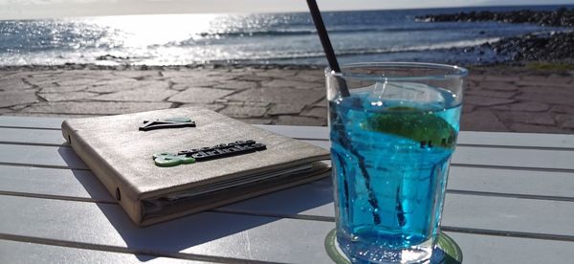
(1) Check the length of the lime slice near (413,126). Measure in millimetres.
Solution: 55 millimetres
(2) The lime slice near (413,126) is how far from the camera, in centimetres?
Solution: 47.3 centimetres
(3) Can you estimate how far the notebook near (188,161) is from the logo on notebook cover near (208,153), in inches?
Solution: 0.9 inches
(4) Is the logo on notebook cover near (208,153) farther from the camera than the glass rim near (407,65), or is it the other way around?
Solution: The logo on notebook cover
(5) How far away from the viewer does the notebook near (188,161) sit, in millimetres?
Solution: 595 millimetres
